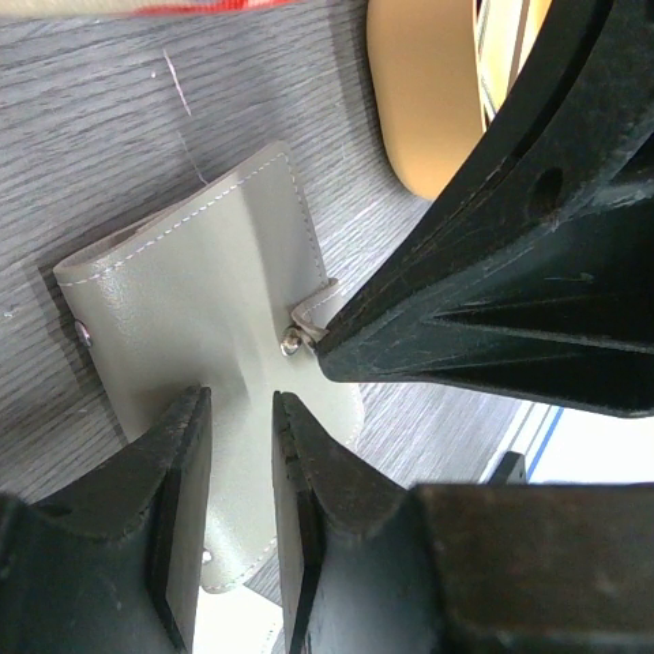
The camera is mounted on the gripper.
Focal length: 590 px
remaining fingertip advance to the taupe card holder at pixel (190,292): 1.5 centimeters.
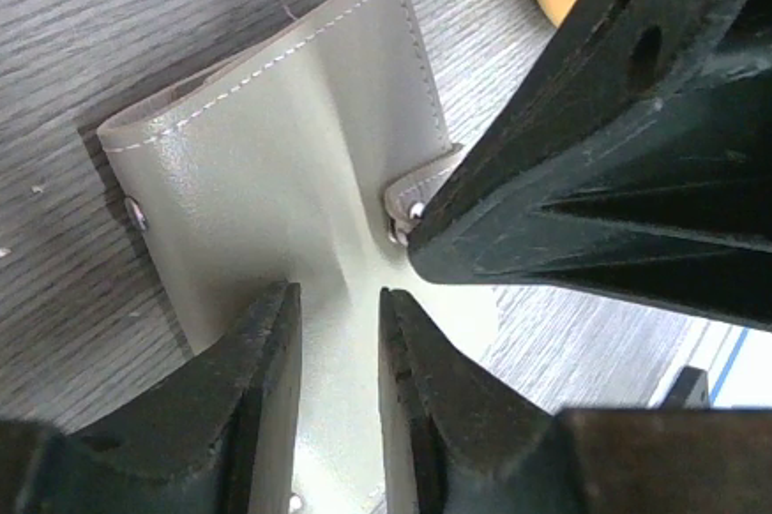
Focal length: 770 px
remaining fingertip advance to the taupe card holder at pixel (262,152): 1.5 centimeters.
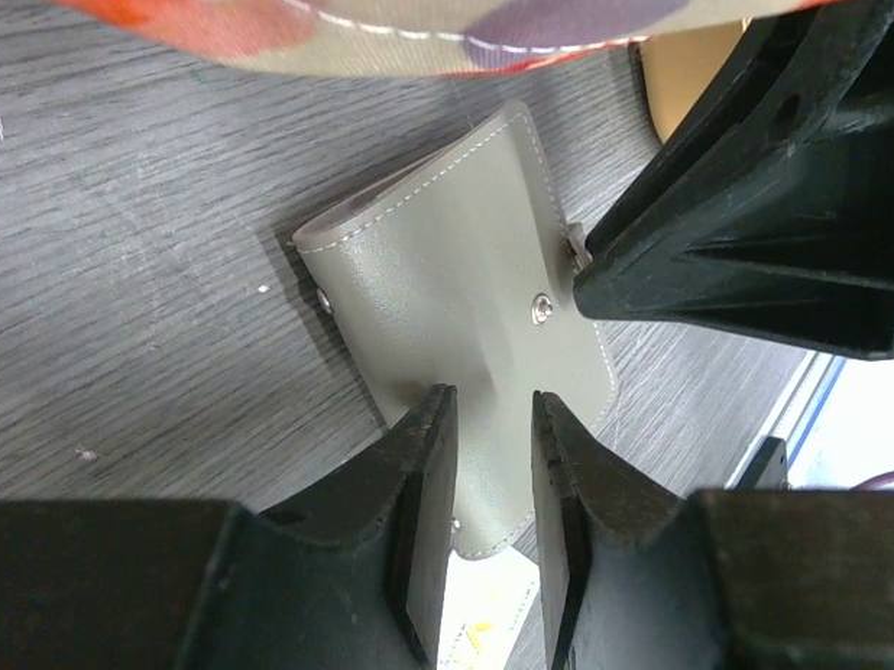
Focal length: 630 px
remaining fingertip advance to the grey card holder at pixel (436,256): 2.2 centimeters.
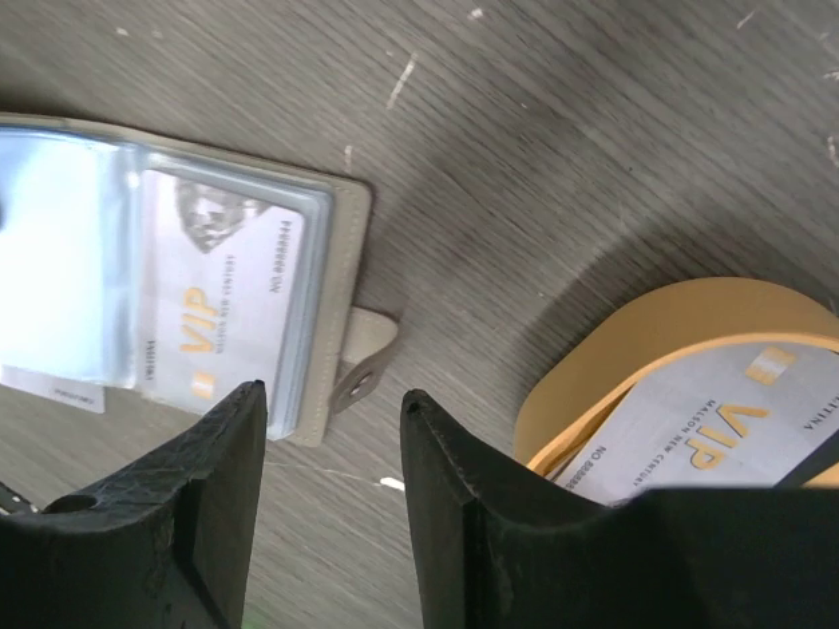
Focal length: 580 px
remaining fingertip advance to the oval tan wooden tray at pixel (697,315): 0.9 centimeters.
